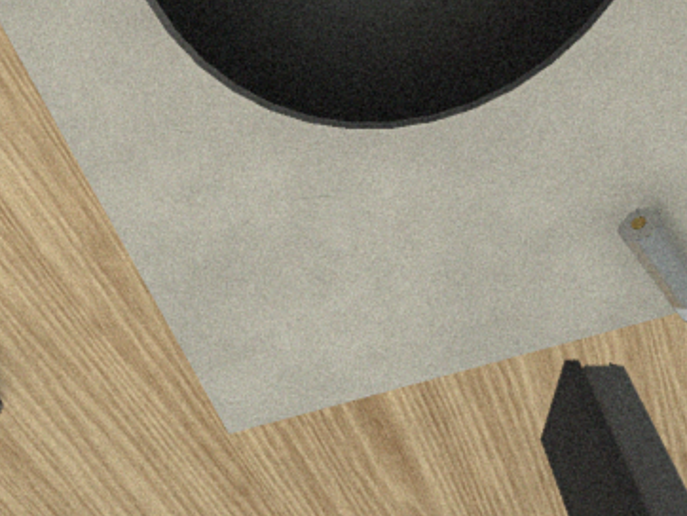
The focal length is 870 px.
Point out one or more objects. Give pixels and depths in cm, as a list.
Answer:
- battery [668,264]: 43.9 cm

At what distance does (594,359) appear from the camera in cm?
50.4

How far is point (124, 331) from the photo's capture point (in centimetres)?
45.6

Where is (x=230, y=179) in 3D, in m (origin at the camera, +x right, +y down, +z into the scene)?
(-0.053, -0.037, 0.406)

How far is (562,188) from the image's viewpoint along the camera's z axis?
1.413 feet

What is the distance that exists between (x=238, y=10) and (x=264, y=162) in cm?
9.0

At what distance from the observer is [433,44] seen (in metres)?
0.347

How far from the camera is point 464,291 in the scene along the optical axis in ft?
1.520

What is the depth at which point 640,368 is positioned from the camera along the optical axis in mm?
513

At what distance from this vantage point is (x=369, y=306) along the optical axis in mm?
463

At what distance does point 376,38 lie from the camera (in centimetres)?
34.9

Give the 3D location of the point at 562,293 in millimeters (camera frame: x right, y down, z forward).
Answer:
(114, 18, 471)

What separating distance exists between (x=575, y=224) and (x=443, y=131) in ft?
0.295
